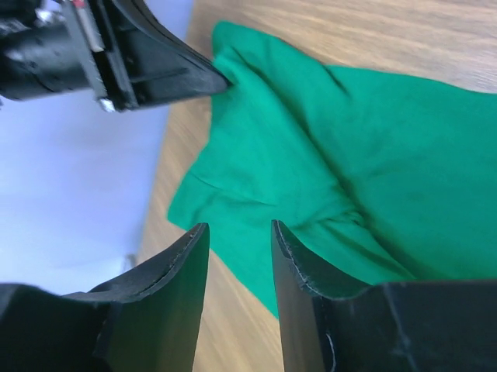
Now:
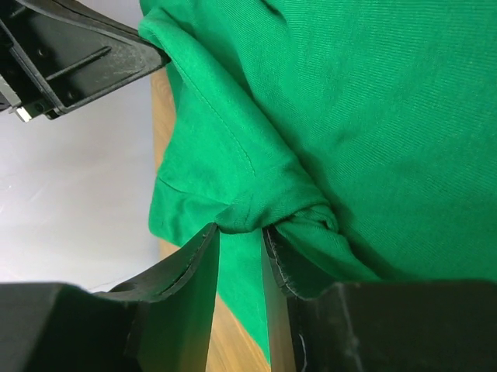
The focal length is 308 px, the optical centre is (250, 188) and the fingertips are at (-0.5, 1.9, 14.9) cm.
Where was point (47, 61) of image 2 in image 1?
[133, 67]
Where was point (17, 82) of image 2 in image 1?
[106, 79]
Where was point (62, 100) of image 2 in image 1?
[137, 99]
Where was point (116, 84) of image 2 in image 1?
[184, 96]
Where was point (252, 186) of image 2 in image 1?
[297, 194]
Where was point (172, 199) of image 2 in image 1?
[204, 192]
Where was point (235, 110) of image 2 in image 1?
[294, 138]
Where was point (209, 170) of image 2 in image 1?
[246, 174]
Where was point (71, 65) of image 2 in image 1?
[153, 75]
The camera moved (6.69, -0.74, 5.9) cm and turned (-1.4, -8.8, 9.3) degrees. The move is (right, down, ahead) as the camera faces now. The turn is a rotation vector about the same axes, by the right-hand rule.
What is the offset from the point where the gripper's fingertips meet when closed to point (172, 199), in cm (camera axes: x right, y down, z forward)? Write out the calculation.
In image 1: (204, 192)
Lens distortion: small
Without the rotation = (204, 192) rotated by (1.4, 8.8, -9.3) degrees = (252, 188)
Shift in x = 252 − 172 = 80 px
Pixels from centre = 252 − 250 = 2 px
Depth = (focal length × move right − pixels from centre × move ahead) / shift = (308 × 6.69 − 2 × 5.9) / 80 = (2060.52 − 11.8) / 80 = 2048.72 / 80 = 25.6 cm
Right of the camera = (x − centre x) × depth / focal length = (172 − 250) × 25.6 / 308 = -6.5 cm
Down from the camera = (y − centre y) × depth / focal length = (199 − 188) × 25.6 / 308 = 0.9 cm
Offset = (right, down, depth) − fingertips = (-6.5, 0.9, 25.6) − (-0.5, 1.9, 14.9) = (-6.0, -1.0, 10.7) cm
Between the fingers? no
